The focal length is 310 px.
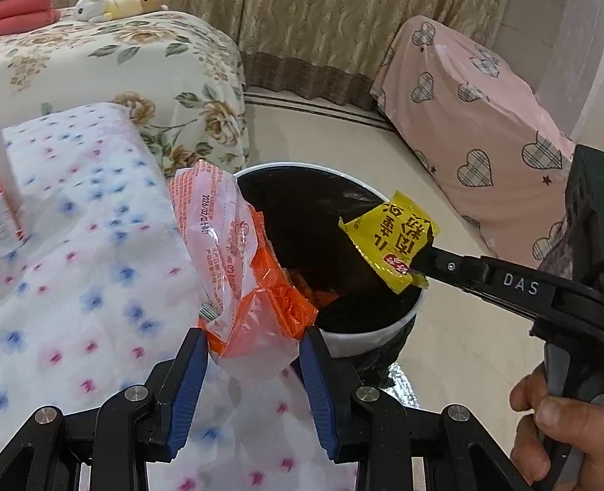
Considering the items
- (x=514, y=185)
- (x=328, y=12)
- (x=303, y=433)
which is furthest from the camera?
(x=328, y=12)

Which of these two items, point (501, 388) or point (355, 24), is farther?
point (355, 24)

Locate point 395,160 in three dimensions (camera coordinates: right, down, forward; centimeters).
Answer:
(52.5, -46.2, 162.9)

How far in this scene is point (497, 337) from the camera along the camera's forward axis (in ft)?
3.132

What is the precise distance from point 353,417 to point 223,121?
2.646 feet

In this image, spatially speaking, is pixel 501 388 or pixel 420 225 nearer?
pixel 420 225

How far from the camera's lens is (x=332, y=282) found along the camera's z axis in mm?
404

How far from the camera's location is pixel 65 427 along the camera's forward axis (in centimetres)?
5.3

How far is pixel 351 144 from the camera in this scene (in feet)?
5.207

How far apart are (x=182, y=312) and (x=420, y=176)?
165.0 centimetres

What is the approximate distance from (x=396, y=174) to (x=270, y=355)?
1.529m

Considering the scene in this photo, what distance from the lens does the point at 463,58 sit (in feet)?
4.536

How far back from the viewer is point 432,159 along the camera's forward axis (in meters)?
1.548

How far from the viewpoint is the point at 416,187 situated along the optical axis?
1.472 metres

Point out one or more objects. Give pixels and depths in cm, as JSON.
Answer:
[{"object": "dotted white cloth", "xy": [27, 329], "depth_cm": 11.4}, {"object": "floral bed", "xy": [88, 69], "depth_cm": 58.6}, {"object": "white-rimmed black trash bin", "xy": [373, 336], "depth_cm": 20.2}]

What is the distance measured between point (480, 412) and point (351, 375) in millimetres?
958

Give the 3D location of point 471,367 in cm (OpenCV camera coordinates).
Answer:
(55.5, 37.1, 84.0)

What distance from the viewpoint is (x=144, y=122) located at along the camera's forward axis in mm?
705
